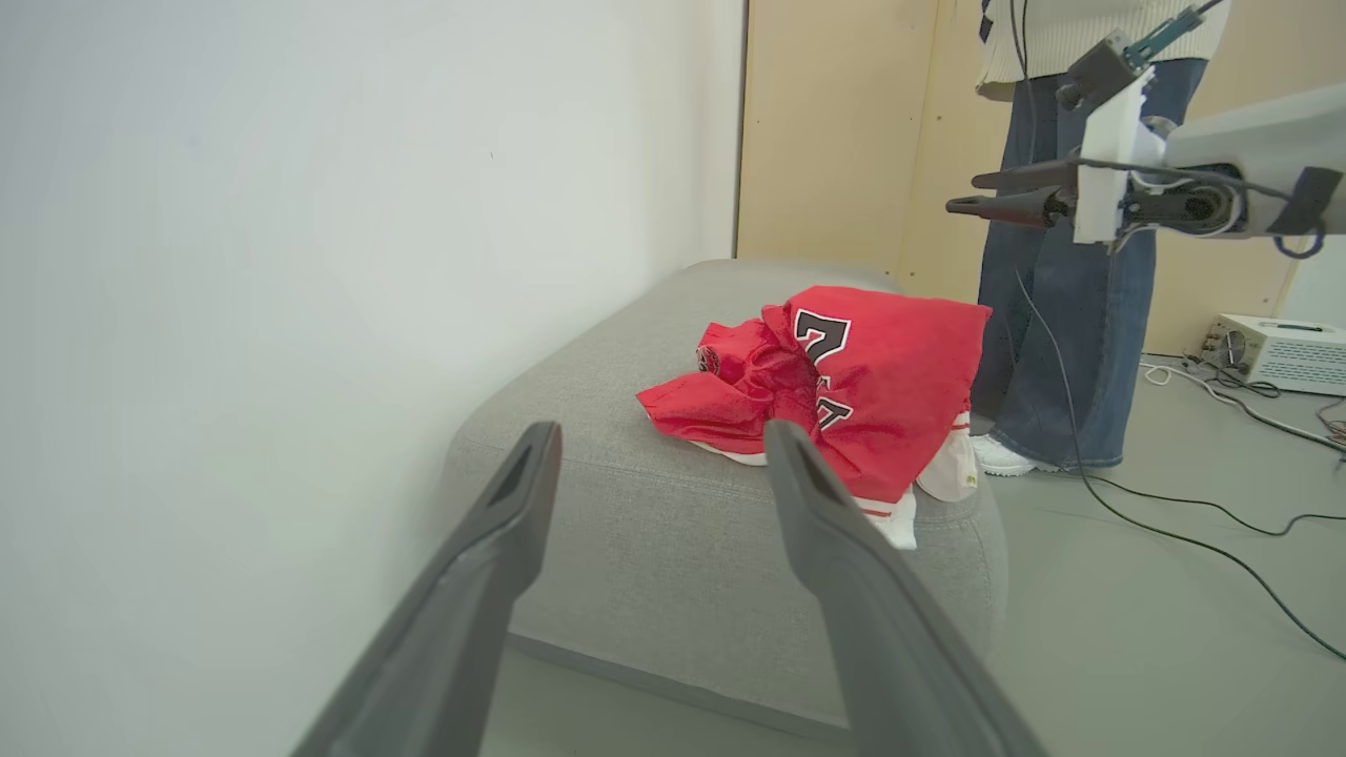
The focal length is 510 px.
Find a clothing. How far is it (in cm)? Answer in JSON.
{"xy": [873, 369], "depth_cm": 35.7}
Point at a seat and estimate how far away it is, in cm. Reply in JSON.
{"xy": [631, 485], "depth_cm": 45.1}
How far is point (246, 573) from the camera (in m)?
0.43
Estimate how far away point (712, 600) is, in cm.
43.7
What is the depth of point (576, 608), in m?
0.48
